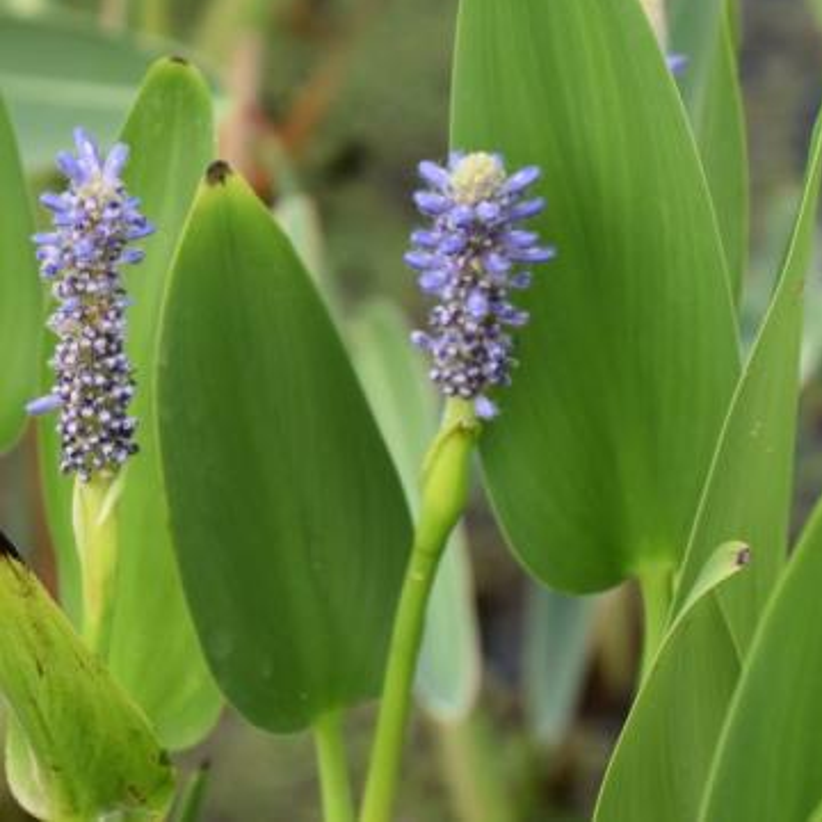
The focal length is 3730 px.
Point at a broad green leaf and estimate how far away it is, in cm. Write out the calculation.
Location: (144, 512)
Edges: (165, 60), (165, 745)
Apparent size = 745 - 60 = 685 px
Physical size: about 15.8 cm
Distance = focal length * physical size / apparent size = 3730 * 15.8 / 685 = 86.0 cm
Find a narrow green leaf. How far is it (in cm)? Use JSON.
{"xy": [766, 418], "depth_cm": 79.2}
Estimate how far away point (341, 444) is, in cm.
83.5
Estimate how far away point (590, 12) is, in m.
0.811
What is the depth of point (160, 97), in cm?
83.8
